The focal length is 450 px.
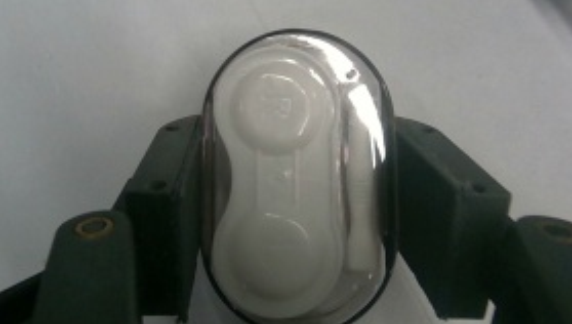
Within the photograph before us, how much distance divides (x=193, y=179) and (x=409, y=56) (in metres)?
0.072

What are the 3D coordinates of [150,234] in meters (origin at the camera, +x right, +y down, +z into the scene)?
(-0.022, 0.012, 0.070)

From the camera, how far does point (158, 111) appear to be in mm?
117

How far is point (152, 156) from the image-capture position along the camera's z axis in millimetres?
79

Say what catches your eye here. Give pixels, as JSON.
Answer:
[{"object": "small clear oval case", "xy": [296, 183]}]

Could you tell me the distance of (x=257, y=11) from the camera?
12.0cm

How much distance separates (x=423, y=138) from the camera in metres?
0.087

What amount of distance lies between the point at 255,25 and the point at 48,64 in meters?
0.058

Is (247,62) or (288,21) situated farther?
(288,21)

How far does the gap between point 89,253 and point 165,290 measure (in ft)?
0.056

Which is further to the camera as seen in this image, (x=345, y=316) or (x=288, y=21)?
(x=288, y=21)

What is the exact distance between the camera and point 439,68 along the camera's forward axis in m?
0.121

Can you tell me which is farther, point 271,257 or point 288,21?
point 288,21

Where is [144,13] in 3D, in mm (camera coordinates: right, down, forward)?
(-39, -41, 119)

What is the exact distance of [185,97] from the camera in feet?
0.388

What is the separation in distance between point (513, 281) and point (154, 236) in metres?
0.053

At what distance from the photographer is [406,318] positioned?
0.116 meters

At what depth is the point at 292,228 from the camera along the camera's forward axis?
7.8 cm
